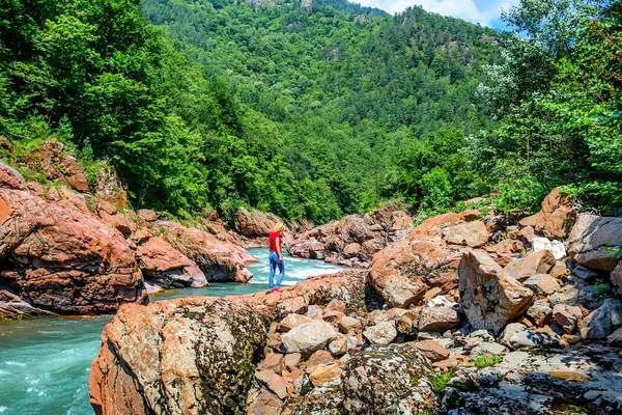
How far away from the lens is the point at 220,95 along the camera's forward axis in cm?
6169

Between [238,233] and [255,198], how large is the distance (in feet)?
33.6

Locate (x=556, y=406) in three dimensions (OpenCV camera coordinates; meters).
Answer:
(2.67, 2.17, 4.18)

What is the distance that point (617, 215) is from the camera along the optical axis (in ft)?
24.8

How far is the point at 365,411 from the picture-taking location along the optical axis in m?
5.05

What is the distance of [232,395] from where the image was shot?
19.7ft

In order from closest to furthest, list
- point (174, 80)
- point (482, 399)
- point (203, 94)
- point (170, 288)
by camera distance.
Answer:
point (482, 399) → point (170, 288) → point (174, 80) → point (203, 94)

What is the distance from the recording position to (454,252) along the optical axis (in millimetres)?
9461

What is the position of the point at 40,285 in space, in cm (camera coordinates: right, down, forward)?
(-1032, 299, 1465)

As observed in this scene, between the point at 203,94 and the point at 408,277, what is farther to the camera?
the point at 203,94

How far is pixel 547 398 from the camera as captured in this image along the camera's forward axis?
14.2ft

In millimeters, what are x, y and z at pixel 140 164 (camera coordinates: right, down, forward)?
(-12173, -3071, 27375)

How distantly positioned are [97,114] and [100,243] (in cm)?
1279

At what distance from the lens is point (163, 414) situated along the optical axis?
5516 mm

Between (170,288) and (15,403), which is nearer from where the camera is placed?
(15,403)

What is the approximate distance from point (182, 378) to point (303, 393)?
1888mm

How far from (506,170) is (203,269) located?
59.1ft

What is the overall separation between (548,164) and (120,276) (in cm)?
1651

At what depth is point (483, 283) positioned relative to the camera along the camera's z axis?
661cm

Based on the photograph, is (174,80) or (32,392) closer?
(32,392)

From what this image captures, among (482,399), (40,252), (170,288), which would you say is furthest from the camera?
(170,288)

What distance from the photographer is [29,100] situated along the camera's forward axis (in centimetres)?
2194

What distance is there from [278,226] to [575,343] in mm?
7857
